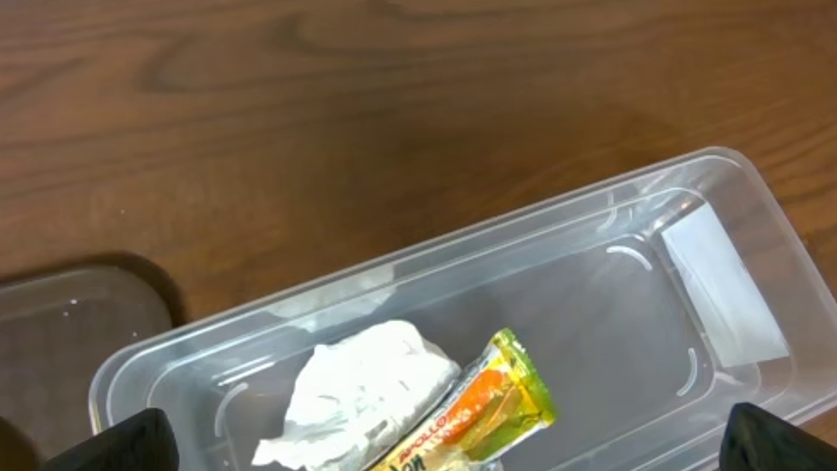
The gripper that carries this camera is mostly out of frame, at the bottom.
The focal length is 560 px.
The horizontal offset in the image from the tool tip to the snack wrapper at pixel (497, 408) is 30 mm to the right.
Measured along the approach axis, the fingertips are short of the snack wrapper at pixel (497, 408) by 152 mm.
